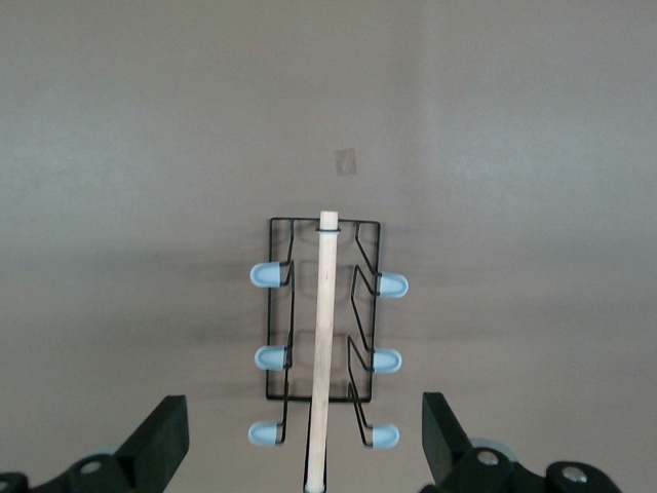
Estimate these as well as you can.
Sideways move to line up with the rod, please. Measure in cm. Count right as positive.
0.6
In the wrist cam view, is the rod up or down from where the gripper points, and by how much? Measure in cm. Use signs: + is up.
7.5
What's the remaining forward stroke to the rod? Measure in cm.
14.5
